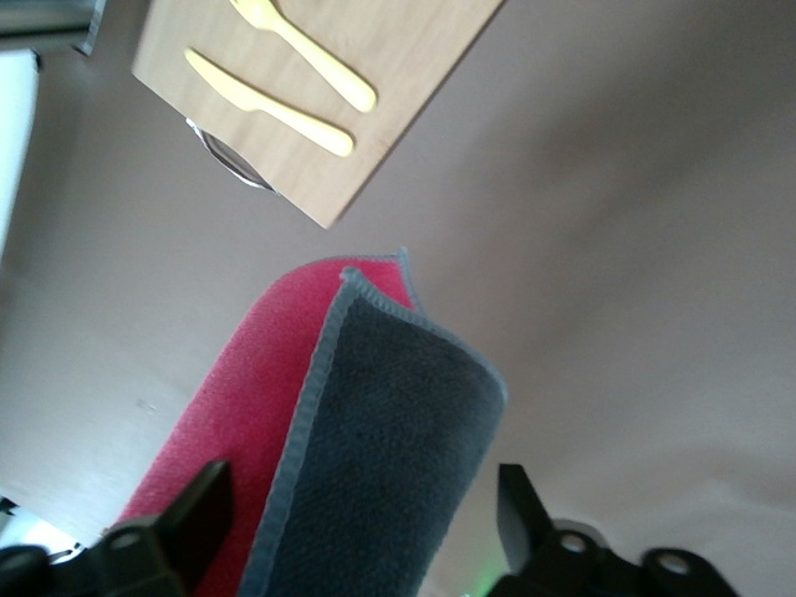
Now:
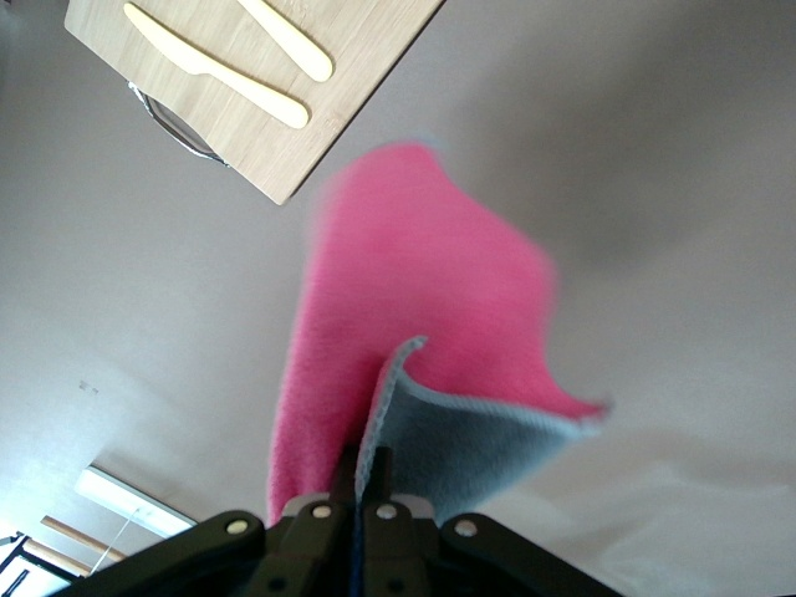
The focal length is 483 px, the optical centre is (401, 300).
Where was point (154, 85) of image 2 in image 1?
[211, 121]
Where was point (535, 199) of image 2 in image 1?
[576, 216]
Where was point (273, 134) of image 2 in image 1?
[319, 163]
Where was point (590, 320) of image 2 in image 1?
[635, 334]
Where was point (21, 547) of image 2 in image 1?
hidden
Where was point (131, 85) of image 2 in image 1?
[190, 122]
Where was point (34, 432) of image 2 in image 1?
[95, 447]
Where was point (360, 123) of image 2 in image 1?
[402, 149]
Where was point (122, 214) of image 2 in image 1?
[179, 241]
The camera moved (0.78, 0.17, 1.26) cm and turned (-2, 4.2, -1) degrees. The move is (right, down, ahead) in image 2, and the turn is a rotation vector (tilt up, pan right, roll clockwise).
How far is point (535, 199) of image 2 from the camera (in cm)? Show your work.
Match in image 1: (576, 216)
Lens distortion: small
With the camera's turn undone = (576, 216) rotated by (2, -4.2, 1) degrees = (539, 203)
Disparity in x = 539 − 535 = 4 px, too small to triangulate
Depth by eye ≈ 43.5 cm
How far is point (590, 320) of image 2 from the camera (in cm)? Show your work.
Match in image 1: (635, 334)
Lens distortion: small
With the camera's turn undone = (635, 334) rotated by (2, -4.2, 1) degrees = (592, 320)
Disparity in x = 592 − 590 = 2 px, too small to triangulate
Depth by eye ≈ 49.2 cm
